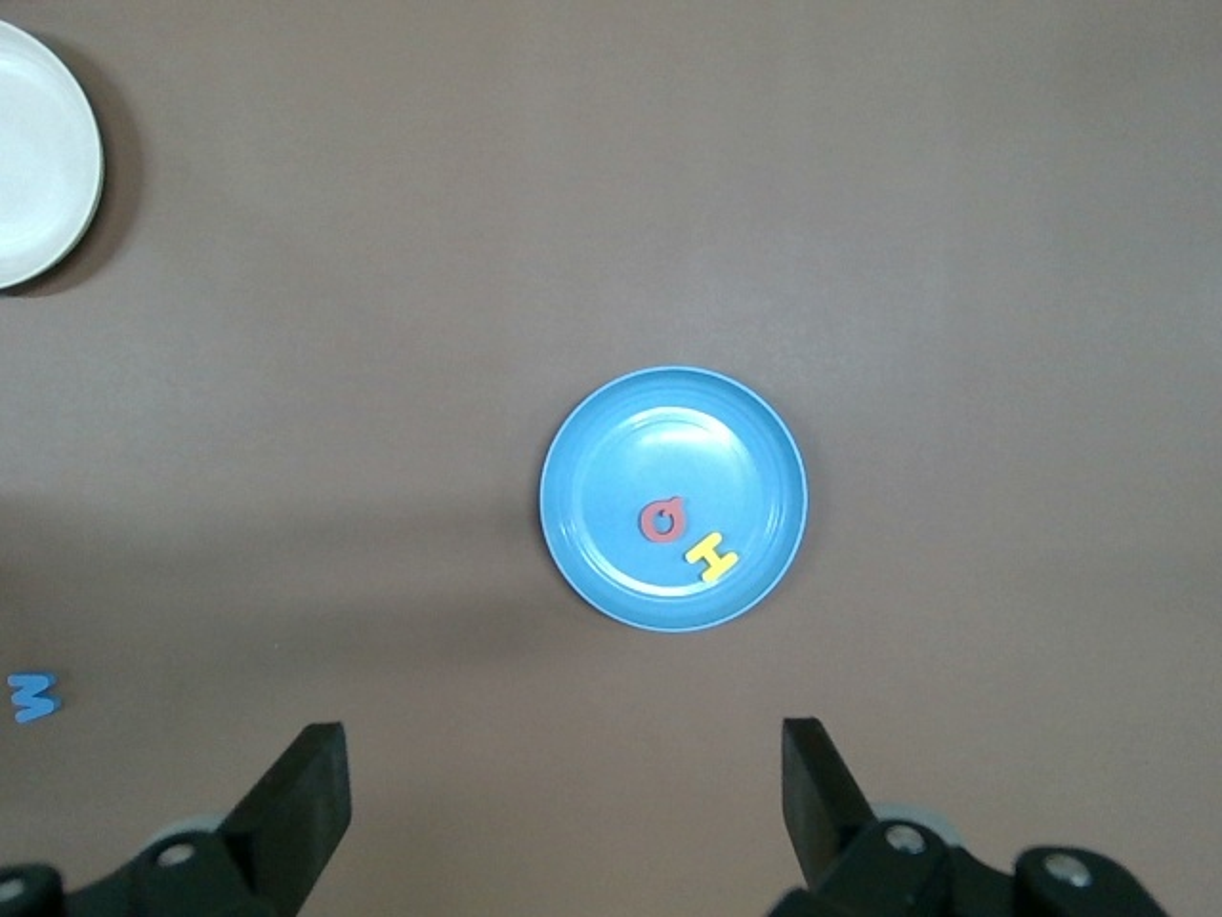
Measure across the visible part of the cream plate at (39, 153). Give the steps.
Actual size ≈ 15.4 cm
Opposite edges: (53, 52), (53, 266)
Size in pixels = 266 - 52 = 214 px
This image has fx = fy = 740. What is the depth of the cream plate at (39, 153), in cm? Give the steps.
Distance from the camera = focal length × actual size / size in pixels = 740 × 15.4 / 214 = 53.3 cm
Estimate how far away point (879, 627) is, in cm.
57.5
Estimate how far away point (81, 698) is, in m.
0.58
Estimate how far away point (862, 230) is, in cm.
55.7
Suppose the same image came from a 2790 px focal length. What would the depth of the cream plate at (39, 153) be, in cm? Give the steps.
Distance from the camera = focal length × actual size / size in pixels = 2790 × 15.4 / 214 = 200.8 cm
